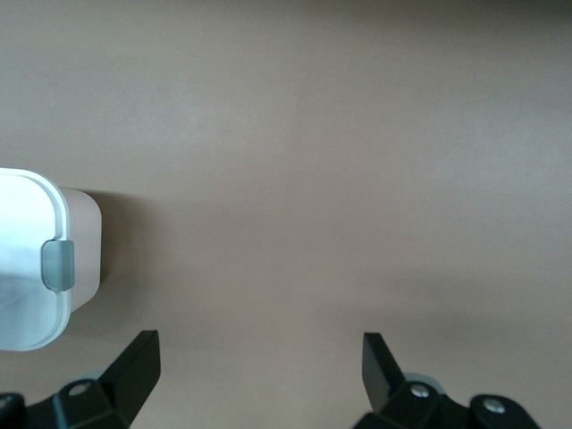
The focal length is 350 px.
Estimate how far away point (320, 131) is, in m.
0.563
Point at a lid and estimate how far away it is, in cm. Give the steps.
Position in the image: (37, 248)
Opposite edges: (37, 174), (37, 348)
Span in the image = 348 − 174 = 174 px
Actual span ≈ 22.9 cm
Distance from the camera = focal length × actual span / span in the image = 350 × 22.9 / 174 = 46.1 cm
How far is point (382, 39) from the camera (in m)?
0.545
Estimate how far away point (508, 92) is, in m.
0.543
